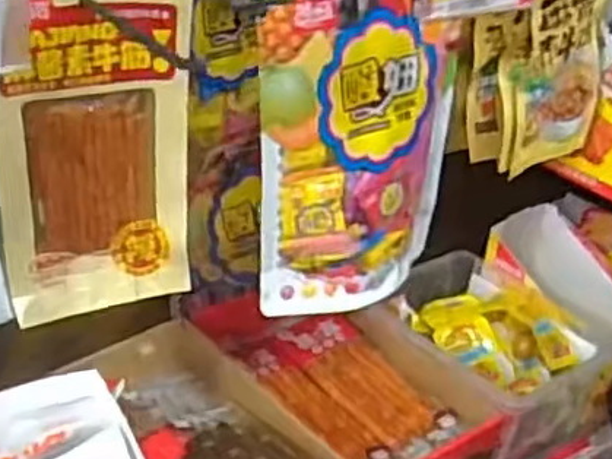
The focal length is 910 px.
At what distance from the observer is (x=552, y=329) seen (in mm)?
845

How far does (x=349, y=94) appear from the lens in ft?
2.06

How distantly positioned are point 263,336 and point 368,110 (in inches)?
11.12

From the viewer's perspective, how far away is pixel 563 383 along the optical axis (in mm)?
836

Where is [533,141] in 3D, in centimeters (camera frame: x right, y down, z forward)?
(18.3, -7.0, 74.6)

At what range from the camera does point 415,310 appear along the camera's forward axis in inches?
35.07

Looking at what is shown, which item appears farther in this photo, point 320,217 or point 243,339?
point 243,339

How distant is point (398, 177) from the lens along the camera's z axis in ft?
2.23

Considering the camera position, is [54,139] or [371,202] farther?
[371,202]

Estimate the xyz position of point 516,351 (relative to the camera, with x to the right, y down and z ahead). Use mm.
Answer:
(196, 114, 852)

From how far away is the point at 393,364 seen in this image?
2.707ft

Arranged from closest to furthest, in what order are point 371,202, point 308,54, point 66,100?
1. point 66,100
2. point 308,54
3. point 371,202

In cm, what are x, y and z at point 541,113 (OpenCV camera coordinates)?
(18.6, -9.1, 73.6)

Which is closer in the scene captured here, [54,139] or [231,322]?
[54,139]

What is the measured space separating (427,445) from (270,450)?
141 millimetres

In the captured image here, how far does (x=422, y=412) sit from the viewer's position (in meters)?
0.78

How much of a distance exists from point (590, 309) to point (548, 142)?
0.861 ft

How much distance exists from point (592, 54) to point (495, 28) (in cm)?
9.6

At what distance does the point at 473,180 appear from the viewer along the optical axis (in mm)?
947

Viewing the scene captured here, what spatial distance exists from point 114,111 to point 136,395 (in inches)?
13.32

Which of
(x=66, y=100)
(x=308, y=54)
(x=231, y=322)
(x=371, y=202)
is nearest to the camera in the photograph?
(x=66, y=100)

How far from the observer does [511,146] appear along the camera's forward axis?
2.371ft

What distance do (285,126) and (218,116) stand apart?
187 millimetres
